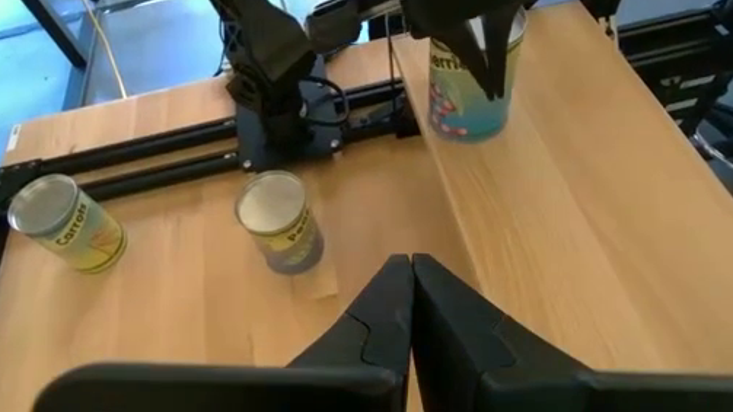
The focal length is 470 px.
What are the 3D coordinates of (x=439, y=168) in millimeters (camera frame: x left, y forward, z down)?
(-58, 379, -31)

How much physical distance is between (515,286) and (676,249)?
115 millimetres

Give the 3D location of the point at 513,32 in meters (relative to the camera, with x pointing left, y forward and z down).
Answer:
(-0.095, 0.302, -0.113)

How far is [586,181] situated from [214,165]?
1.383ft

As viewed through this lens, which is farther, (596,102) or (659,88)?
(659,88)

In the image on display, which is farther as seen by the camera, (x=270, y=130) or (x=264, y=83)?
(x=270, y=130)

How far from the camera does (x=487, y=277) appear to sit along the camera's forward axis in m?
0.327

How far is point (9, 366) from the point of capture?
480mm

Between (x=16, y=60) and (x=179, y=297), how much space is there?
232.7 centimetres

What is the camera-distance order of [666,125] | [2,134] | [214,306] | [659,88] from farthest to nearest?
[2,134] > [659,88] > [214,306] > [666,125]

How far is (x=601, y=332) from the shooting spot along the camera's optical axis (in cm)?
29.9

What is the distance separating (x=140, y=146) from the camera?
0.600 m

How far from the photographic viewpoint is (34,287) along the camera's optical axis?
1.727ft

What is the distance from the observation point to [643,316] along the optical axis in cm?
30.2

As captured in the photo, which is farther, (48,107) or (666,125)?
(48,107)

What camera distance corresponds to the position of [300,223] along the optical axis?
441 mm

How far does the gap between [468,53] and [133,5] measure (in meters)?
2.494

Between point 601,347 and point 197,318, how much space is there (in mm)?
377

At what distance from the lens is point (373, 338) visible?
0.217ft

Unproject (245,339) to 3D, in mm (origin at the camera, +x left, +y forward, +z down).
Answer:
(121, 473, 134)

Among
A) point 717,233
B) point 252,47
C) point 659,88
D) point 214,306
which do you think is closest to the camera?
point 717,233

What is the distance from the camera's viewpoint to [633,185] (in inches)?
13.89

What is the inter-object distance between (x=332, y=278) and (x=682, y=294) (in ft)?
1.016
